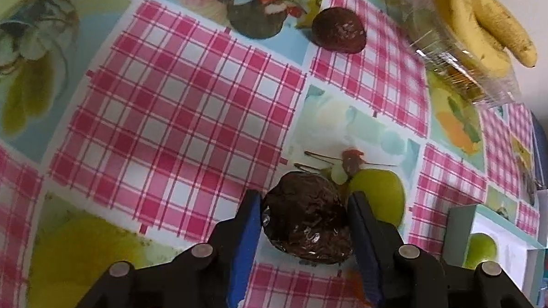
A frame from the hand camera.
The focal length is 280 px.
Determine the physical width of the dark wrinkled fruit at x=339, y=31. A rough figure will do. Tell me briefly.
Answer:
37 millimeters, roughly.
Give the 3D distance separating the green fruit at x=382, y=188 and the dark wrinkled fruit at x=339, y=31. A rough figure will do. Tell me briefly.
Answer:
I'd say 104 millimeters.
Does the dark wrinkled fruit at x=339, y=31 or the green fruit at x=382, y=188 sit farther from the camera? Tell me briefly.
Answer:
The dark wrinkled fruit is the farther one.
